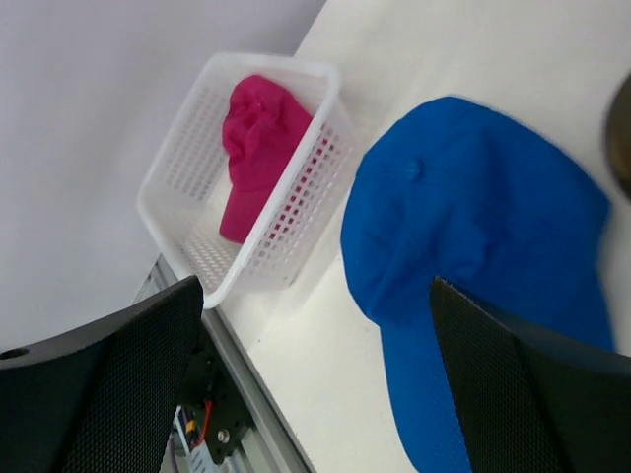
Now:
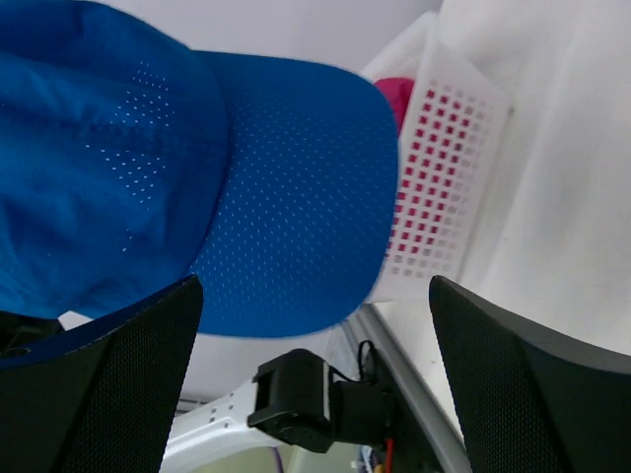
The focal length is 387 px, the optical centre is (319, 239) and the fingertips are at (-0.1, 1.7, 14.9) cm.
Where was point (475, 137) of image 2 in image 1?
[337, 166]
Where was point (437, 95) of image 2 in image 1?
[324, 132]
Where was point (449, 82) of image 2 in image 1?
[332, 125]
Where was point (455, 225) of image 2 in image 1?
[309, 234]
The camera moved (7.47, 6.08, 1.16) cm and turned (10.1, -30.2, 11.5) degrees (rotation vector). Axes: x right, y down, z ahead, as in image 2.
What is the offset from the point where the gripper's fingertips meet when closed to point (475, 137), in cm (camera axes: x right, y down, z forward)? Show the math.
Match in image 1: (337, 166)
Lens distortion: small
Without the rotation = (337, 166) rotated by (-10.1, 30.2, -11.5) degrees = (553, 204)
Shift in x = 553 - 475 = 78 px
Pixels from centre = 553 - 319 = 234 px
Depth = (focal length × move right - pixels from centre × move ahead) / shift = (387 × 7.47 - 234 × 1.16) / 78 = (2890.89 - 271.44) / 78 = 2619.45 / 78 = 33.6 cm
Right of the camera = (x - centre x) × depth / focal length = (475 - 319) × 33.6 / 387 = 13.5 cm
Down from the camera = (y - centre y) × depth / focal length = (137 - 239) × 33.6 / 387 = -8.9 cm
From the fingertips = (right, down, depth) - fingertips = (13.5, -8.9, 33.6) - (-0.1, 1.7, 14.9) = (13.6, -10.6, 18.7) cm
Is that point where the fingertips would close? no
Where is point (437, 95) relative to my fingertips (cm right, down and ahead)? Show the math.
Match in image 1: (324, 132)
Lens distortion: small
Without the rotation = (324, 132) rotated by (-10.1, 30.2, -11.5) degrees = (527, 173)
Shift in x = 527 - 437 = 90 px
Pixels from centre = 527 - 319 = 208 px
Depth = (focal length × move right - pixels from centre × move ahead) / shift = (387 × 7.47 - 208 × 1.16) / 90 = (2890.89 - 241.28) / 90 = 2649.61 / 90 = 29.4 cm
Right of the camera = (x - centre x) × depth / focal length = (437 - 319) × 29.4 / 387 = 9.0 cm
Down from the camera = (y - centre y) × depth / focal length = (95 - 239) × 29.4 / 387 = -10.9 cm
From the fingertips = (right, down, depth) - fingertips = (9.0, -10.9, 29.4) - (-0.1, 1.7, 14.9) = (9.1, -12.6, 14.5) cm
Is that point where the fingertips would close? no
